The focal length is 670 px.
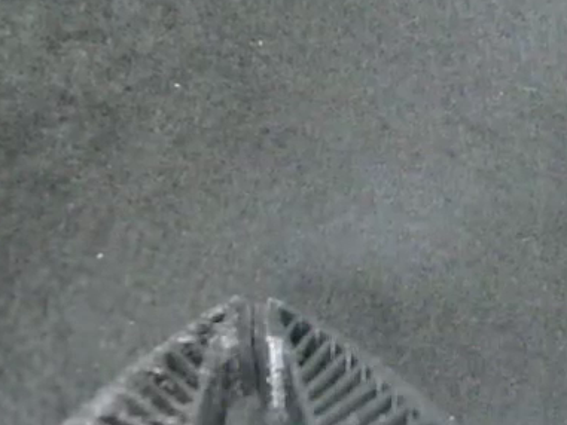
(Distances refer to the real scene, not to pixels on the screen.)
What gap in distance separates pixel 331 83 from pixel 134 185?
0.176 feet

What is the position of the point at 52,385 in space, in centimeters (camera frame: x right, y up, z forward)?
(-4.8, -3.6, 14.3)

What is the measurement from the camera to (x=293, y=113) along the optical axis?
16.4 cm

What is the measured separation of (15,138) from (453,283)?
10.6 cm

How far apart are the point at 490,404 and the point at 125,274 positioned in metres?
0.09

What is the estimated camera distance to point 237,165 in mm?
159

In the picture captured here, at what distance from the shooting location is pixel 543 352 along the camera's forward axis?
0.16m

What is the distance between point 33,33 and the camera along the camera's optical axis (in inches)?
6.22

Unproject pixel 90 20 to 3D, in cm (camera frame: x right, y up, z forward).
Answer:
(-4.5, 4.5, 16.1)

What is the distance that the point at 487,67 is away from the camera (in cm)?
17.5

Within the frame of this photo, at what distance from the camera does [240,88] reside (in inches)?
6.43

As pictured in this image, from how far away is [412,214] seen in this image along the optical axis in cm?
16.4

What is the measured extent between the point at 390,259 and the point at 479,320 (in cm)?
2.6

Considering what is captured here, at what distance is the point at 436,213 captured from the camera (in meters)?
0.17

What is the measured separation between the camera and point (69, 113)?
15.5 cm

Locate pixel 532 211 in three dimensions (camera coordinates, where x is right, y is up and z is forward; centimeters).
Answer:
(6.3, 0.0, 16.9)

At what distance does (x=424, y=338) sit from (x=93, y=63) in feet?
0.33

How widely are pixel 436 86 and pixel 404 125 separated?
1.4 cm

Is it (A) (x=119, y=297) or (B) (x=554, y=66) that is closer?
(A) (x=119, y=297)

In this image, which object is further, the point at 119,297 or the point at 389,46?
the point at 389,46
